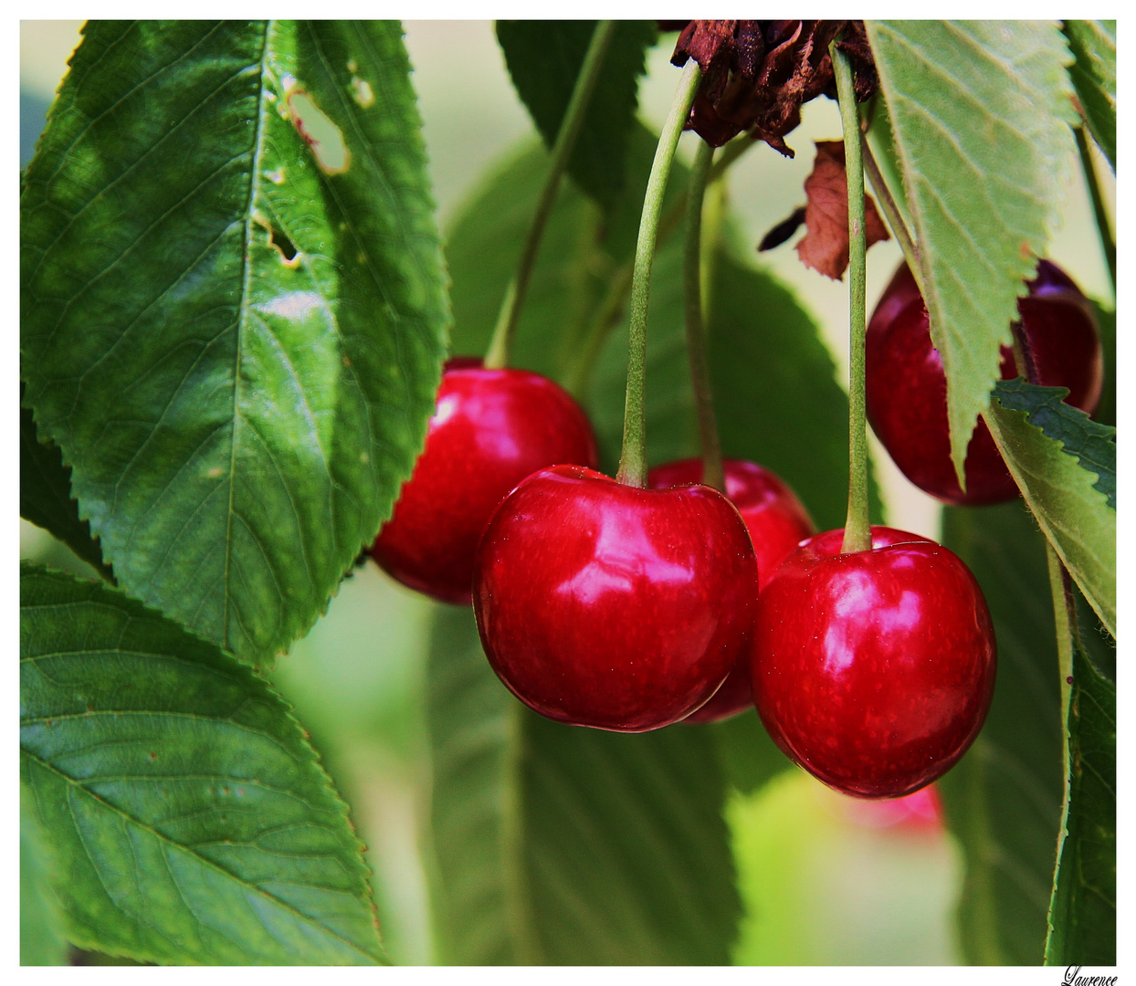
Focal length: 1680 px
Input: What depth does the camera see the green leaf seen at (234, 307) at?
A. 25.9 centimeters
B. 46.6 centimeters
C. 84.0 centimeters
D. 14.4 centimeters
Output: D. 14.4 centimeters
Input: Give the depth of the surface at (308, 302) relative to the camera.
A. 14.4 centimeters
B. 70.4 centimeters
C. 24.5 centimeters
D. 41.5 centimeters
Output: A. 14.4 centimeters
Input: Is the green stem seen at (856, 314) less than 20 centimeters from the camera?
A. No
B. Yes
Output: B. Yes
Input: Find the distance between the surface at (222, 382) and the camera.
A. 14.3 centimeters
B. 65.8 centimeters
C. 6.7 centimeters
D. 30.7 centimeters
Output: A. 14.3 centimeters
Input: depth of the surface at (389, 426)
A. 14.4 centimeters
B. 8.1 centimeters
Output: A. 14.4 centimeters
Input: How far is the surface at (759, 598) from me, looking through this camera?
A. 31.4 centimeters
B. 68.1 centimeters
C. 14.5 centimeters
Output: C. 14.5 centimeters
